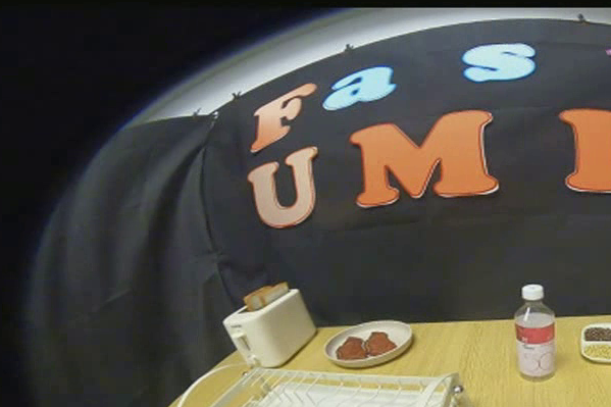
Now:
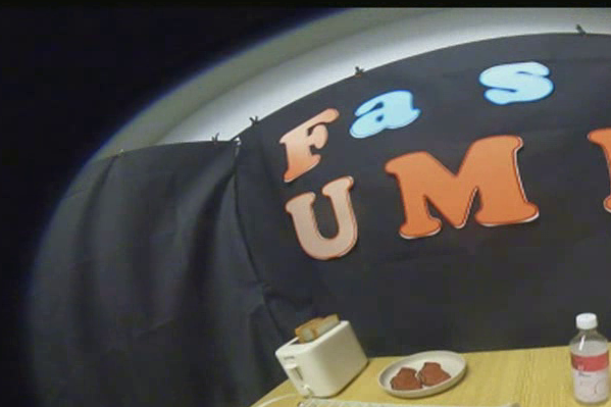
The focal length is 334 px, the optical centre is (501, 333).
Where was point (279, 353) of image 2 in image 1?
[227, 321]
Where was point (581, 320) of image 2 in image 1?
[528, 291]
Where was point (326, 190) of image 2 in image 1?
[290, 159]
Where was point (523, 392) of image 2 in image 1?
[468, 364]
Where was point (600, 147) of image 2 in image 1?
[570, 126]
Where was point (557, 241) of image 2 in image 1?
[514, 215]
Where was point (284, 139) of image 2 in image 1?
[258, 111]
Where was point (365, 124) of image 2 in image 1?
[339, 98]
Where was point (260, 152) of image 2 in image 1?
[234, 125]
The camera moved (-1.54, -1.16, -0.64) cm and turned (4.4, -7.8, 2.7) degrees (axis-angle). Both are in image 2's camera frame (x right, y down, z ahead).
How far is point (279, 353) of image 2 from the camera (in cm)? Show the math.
Same point in image 1: (227, 321)
Lens distortion: too large to triangulate
Depth by eye ≈ 61.3 cm
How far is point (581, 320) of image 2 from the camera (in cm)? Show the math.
Same point in image 1: (528, 291)
Lens distortion: too large to triangulate
Depth by eye ≈ 46.7 cm
